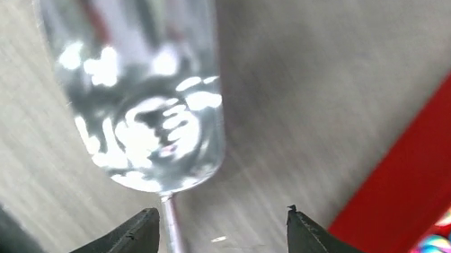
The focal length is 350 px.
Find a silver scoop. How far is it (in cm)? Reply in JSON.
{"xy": [130, 24], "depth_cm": 11.4}
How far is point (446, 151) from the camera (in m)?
0.150
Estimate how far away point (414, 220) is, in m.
0.148
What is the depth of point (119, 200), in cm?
20.1
